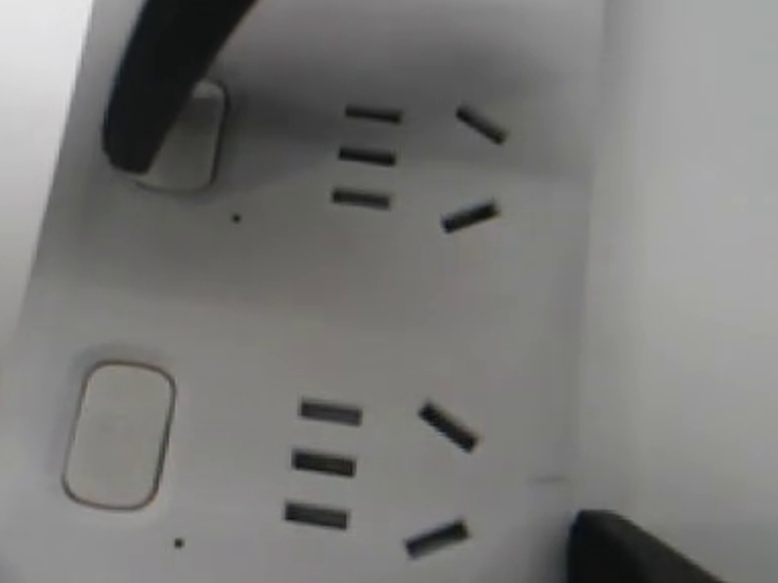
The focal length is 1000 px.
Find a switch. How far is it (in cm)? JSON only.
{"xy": [194, 147], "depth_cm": 13.1}
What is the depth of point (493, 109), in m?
0.133
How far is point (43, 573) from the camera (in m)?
0.115
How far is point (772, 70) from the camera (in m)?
0.171
